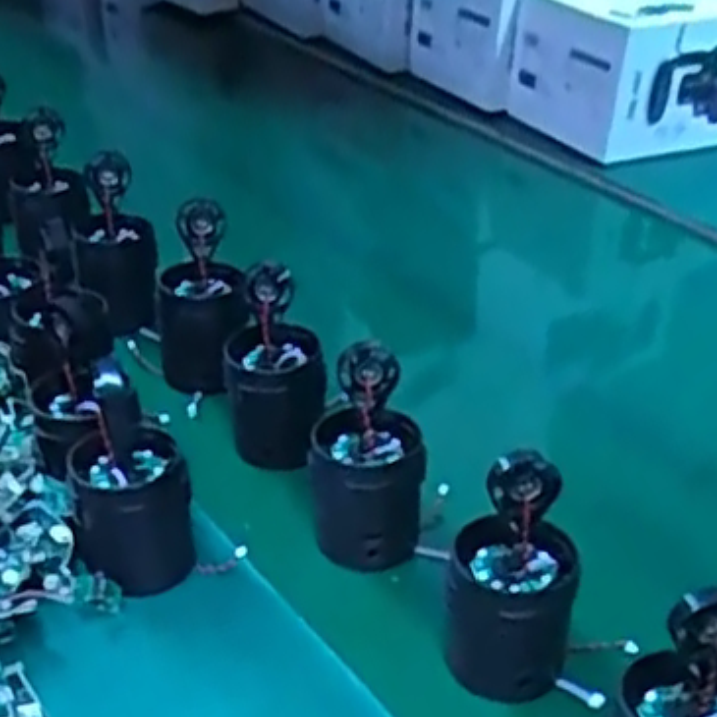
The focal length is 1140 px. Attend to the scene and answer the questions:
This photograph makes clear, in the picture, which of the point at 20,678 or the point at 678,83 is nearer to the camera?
the point at 20,678

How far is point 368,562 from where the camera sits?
57.5cm

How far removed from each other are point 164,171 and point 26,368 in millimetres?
850

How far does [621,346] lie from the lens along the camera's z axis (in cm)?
126.2

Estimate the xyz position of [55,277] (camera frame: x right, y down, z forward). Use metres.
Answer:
(-0.188, -0.050, 0.708)

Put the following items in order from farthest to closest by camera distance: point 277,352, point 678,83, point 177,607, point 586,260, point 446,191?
point 446,191 > point 586,260 > point 678,83 > point 277,352 > point 177,607

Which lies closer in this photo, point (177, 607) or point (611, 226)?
point (177, 607)

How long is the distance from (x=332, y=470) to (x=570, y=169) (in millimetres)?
572

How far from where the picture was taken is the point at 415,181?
1311 millimetres

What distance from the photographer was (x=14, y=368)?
0.64 metres

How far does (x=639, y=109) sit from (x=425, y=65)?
28.3 centimetres

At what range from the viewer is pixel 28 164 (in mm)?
843

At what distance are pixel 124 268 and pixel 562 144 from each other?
503 mm

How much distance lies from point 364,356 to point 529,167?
643mm

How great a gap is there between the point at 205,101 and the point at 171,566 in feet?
3.26

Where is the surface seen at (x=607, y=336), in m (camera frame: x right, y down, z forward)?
(0.263, -0.020, 1.252)

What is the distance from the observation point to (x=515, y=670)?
498 millimetres

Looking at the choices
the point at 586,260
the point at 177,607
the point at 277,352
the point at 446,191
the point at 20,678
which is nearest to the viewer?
the point at 20,678

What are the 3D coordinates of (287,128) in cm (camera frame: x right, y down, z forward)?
(-8.8, -27.6, 142.3)

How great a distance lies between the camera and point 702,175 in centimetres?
107.6

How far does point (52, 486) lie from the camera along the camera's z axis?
57.8 cm

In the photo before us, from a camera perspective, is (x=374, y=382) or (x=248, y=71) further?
(x=248, y=71)

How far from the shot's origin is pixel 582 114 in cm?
105.9
